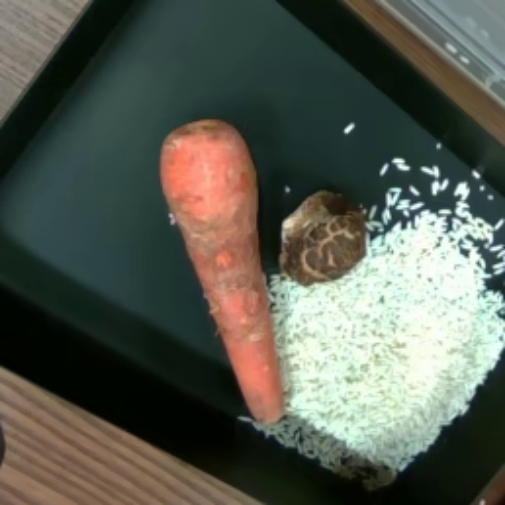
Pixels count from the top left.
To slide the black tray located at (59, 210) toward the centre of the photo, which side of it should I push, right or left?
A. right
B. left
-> B
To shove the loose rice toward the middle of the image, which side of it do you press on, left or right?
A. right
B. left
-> A
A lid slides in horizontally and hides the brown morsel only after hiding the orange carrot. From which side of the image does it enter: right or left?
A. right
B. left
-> B
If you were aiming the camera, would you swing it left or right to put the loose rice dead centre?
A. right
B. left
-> A
